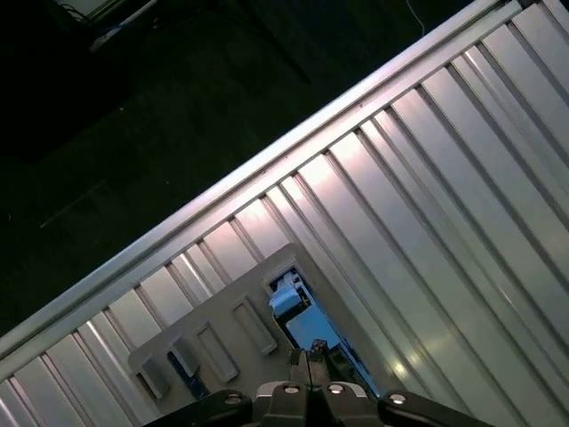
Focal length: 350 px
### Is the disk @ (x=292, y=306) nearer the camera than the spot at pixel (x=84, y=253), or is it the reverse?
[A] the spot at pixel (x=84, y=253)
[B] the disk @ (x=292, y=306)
B

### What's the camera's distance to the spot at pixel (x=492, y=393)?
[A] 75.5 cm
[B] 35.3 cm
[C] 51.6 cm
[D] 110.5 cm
B

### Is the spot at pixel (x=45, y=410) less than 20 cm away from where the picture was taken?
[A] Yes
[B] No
B

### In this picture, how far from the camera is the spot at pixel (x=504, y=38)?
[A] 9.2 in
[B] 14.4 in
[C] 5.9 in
B

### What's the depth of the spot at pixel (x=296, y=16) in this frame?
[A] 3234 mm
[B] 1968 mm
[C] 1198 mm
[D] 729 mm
C

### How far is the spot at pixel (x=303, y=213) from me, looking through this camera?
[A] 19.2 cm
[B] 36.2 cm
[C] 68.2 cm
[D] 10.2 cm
B

